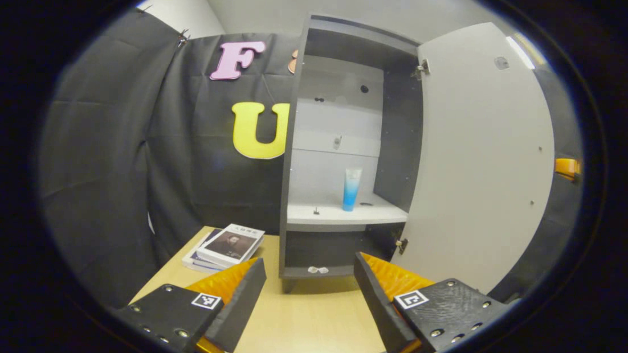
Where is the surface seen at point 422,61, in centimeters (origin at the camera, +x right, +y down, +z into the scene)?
(34.2, -40.1, 37.8)

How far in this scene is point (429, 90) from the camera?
1.279 ft

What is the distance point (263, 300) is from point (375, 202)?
1.871 ft

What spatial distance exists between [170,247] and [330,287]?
1024mm

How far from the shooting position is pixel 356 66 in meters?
0.66

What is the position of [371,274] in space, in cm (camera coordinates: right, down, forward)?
(4.2, 8.0, 10.9)

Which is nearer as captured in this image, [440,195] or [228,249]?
[440,195]

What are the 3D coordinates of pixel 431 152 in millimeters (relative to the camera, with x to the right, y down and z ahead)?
(317, -70, 413)

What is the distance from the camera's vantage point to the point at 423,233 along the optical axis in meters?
0.42

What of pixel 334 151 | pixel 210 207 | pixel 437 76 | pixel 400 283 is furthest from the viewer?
pixel 210 207

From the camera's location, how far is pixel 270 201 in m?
0.97

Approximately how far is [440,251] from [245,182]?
911mm

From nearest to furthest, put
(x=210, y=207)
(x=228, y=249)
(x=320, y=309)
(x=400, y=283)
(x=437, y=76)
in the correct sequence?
1. (x=400, y=283)
2. (x=437, y=76)
3. (x=320, y=309)
4. (x=228, y=249)
5. (x=210, y=207)

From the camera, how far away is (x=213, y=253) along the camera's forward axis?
1.738 ft

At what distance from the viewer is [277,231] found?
3.310ft

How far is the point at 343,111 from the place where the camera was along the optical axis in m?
0.70

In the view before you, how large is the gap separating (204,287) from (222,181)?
913mm

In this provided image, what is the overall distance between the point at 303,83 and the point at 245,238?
767 millimetres

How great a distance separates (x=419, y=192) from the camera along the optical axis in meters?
0.46

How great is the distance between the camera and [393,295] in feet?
0.26

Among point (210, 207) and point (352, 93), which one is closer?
point (352, 93)

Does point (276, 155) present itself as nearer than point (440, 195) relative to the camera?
No

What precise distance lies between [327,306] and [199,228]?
0.85 metres
